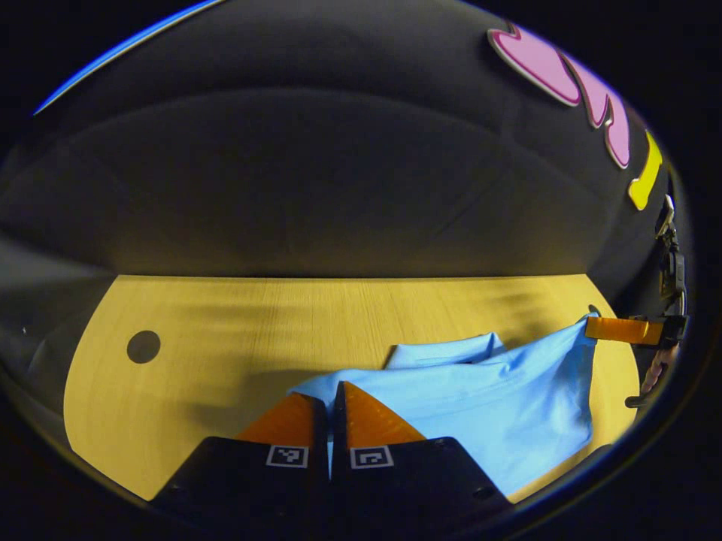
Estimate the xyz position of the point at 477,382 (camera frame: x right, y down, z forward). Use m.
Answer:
(0.134, 0.138, 0.218)

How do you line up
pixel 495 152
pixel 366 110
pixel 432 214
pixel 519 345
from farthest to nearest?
1. pixel 519 345
2. pixel 432 214
3. pixel 495 152
4. pixel 366 110

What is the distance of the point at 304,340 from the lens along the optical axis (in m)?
0.250

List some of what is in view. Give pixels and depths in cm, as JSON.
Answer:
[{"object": "wooden table", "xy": [213, 315], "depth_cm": 24.9}, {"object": "light blue shirt", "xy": [499, 398], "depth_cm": 21.0}]

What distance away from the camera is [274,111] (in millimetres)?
101

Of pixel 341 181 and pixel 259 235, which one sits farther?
pixel 259 235

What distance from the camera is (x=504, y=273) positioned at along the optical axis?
1.223 ft

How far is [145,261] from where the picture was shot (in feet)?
0.696

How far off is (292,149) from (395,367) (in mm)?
244

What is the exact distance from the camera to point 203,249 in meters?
0.214

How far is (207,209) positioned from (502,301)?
423 millimetres

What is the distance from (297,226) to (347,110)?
4.85 inches

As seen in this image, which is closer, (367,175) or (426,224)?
(367,175)

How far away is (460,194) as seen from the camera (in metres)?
0.186

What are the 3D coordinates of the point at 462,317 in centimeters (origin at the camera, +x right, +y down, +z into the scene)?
(14.5, 7.3, 31.2)

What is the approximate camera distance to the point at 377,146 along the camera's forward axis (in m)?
0.137

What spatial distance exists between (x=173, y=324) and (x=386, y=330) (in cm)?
26.7

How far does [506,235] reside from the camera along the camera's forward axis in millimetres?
254
